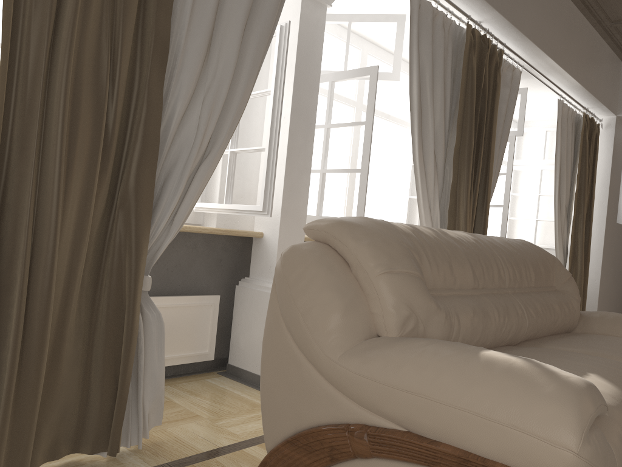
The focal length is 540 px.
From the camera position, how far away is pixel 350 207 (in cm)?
402

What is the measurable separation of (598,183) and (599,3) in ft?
6.22

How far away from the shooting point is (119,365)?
1.78 meters

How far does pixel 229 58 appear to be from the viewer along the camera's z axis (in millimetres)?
2060

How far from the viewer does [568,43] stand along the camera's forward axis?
14.1ft

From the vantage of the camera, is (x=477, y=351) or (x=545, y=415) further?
(x=477, y=351)

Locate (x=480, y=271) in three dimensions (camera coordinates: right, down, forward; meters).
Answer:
(0.66, 0.15, 2.10)

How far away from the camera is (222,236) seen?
9.94 ft

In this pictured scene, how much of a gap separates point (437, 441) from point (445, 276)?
71cm

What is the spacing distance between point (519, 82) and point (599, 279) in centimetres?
255

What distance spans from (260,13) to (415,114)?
3.96 feet

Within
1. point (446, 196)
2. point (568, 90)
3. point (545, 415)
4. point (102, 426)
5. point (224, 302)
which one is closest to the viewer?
point (545, 415)

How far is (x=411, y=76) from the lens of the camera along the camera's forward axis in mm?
3028

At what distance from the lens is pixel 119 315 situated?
1776 millimetres

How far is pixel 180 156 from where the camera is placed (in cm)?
198

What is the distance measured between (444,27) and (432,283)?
2.04 meters

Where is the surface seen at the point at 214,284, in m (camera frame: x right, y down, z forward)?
(-0.54, 0.29, 3.01)

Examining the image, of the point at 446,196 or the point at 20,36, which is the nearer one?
the point at 20,36

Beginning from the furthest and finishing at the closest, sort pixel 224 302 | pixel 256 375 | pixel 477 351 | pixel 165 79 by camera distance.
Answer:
1. pixel 224 302
2. pixel 256 375
3. pixel 165 79
4. pixel 477 351

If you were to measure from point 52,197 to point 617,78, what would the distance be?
5.61 m

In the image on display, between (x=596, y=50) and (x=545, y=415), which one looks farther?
(x=596, y=50)

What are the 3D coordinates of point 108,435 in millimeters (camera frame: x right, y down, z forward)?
(-670, 668, 1781)

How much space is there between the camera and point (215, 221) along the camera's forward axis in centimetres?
299
